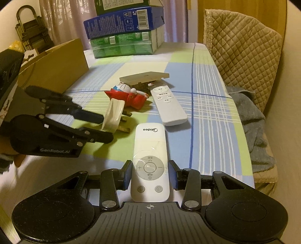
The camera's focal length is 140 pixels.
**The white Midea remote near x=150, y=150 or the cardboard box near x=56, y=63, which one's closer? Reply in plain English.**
For the cardboard box near x=56, y=63 versus the white Midea remote near x=150, y=150, closer to the camera is the white Midea remote.

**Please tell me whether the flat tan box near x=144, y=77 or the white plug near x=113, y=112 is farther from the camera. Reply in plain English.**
Of the flat tan box near x=144, y=77 and the white plug near x=113, y=112, the one farther from the camera is the flat tan box.

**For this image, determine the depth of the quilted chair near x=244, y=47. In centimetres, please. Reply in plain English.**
Along the camera's viewing axis, the quilted chair near x=244, y=47 is 44.7 centimetres out.

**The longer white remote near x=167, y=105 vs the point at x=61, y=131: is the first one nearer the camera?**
No

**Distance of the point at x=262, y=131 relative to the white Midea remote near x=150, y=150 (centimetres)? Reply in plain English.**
distance from the white Midea remote near x=150, y=150 to the point at x=262, y=131 is roughly 59.8 centimetres

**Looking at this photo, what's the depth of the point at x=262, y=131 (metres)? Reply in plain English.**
From the viewpoint of this photo, the point at x=262, y=131 is 0.482 metres away.

